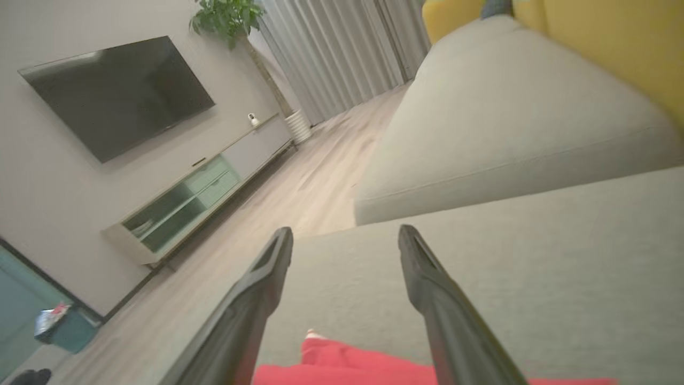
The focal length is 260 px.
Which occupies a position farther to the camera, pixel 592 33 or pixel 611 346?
pixel 592 33

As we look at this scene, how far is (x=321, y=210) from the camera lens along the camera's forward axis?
4.855 ft

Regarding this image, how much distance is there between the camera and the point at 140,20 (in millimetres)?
2291

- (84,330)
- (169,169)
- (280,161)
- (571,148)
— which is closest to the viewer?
(571,148)

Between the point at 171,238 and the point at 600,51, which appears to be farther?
the point at 171,238

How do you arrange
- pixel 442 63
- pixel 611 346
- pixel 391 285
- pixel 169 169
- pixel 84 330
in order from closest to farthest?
pixel 611 346
pixel 391 285
pixel 442 63
pixel 84 330
pixel 169 169

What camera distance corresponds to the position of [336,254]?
0.394 m

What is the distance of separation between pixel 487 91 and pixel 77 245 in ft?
8.337

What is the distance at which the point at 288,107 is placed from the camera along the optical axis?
3418 millimetres

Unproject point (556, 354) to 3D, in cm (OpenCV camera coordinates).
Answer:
(13.6, 9.0, 16.2)

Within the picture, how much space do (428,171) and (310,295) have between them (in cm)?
33.3

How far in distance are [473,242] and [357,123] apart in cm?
268.4

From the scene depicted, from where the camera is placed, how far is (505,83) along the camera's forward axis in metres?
0.631

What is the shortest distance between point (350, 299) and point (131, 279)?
2.385 m

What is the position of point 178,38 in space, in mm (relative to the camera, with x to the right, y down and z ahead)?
(-1641, -1751, 2563)

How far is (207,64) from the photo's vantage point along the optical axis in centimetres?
278.1

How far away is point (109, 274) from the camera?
1886mm

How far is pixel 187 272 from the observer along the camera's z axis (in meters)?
1.754

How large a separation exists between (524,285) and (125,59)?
9.939 feet

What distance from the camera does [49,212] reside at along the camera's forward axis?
1.683 metres

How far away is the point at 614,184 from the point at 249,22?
139.24 inches

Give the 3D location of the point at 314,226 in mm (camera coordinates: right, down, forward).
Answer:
(-146, 66, 1364)

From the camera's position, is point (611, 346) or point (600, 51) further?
point (600, 51)
